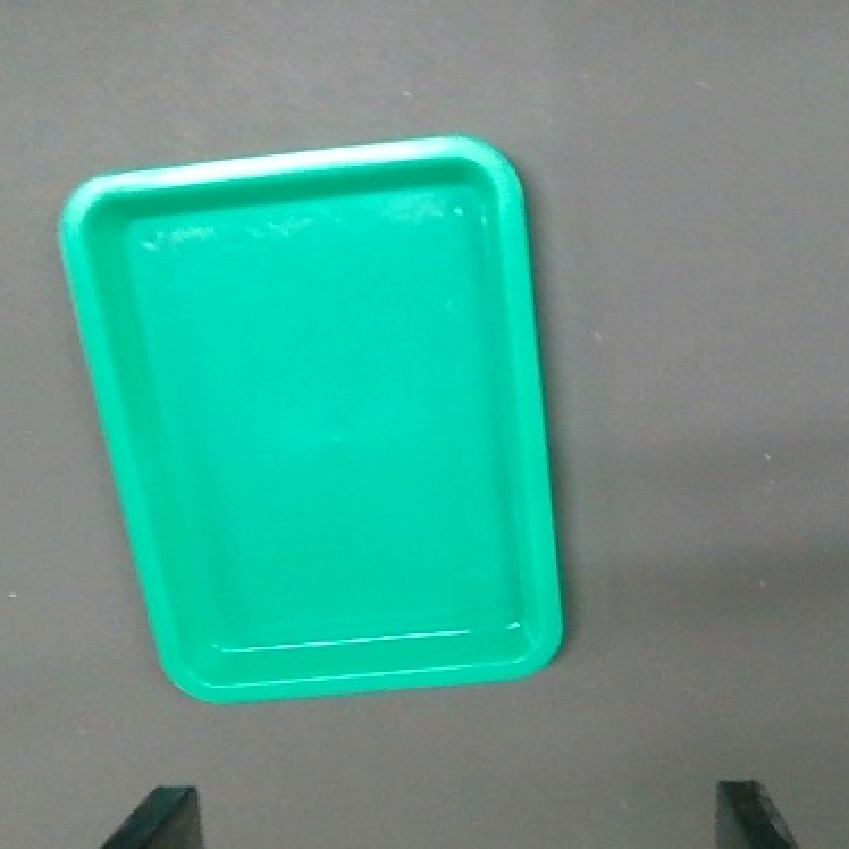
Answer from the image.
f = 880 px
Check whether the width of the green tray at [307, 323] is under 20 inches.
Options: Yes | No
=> Yes
